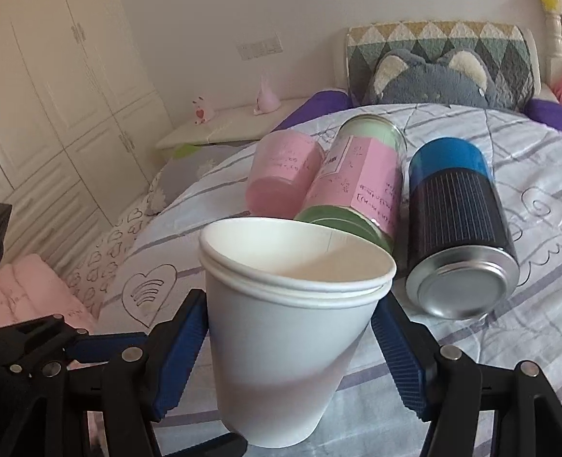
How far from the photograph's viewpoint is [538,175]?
20.2 centimetres

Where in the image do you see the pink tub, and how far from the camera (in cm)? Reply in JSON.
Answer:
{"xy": [279, 173], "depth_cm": 23.4}

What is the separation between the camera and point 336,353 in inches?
3.77

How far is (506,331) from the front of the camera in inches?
4.99

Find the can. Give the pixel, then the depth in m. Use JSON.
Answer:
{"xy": [458, 217], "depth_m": 0.131}

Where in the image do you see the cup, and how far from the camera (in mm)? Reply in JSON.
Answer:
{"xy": [289, 332], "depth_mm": 85}

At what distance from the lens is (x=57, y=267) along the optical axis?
4.649 feet

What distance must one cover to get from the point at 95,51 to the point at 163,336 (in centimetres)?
206.5

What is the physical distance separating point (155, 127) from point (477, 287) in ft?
7.032

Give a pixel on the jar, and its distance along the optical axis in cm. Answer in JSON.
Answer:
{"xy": [358, 178], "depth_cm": 17.7}

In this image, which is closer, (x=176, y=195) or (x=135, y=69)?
(x=176, y=195)

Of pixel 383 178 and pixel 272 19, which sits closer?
pixel 383 178

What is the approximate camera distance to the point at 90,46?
4.338 feet

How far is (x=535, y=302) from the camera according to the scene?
0.129m

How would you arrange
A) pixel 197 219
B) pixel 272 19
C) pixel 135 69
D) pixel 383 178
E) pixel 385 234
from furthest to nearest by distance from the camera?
pixel 135 69, pixel 272 19, pixel 197 219, pixel 383 178, pixel 385 234

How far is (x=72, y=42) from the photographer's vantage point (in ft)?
3.973

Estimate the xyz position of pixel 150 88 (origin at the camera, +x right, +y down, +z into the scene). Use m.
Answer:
(-0.922, -0.972, 1.780)

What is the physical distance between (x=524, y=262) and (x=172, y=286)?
273 mm

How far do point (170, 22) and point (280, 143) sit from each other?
173.4 cm

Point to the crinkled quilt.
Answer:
(559,323)

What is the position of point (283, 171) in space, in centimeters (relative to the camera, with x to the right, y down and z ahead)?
(0.2, -4.6, 23.6)

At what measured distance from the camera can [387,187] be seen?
7.24 inches
